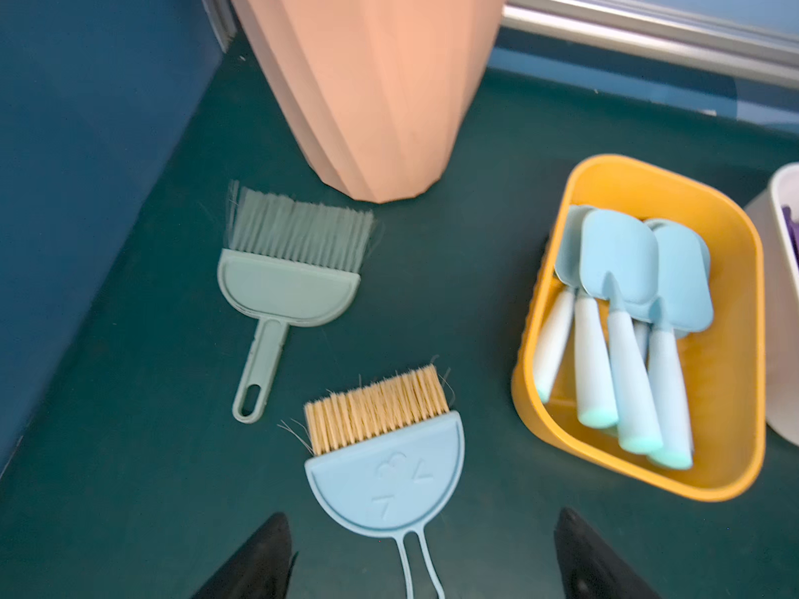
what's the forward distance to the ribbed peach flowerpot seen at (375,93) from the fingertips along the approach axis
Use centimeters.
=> around 19.1 cm
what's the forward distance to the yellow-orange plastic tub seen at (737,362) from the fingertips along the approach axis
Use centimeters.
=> around 14.2 cm
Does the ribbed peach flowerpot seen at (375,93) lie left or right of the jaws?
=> left
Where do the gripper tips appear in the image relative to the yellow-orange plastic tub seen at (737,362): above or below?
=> below
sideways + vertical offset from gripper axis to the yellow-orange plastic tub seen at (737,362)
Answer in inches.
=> 9.0 in to the right, then 2.0 in down
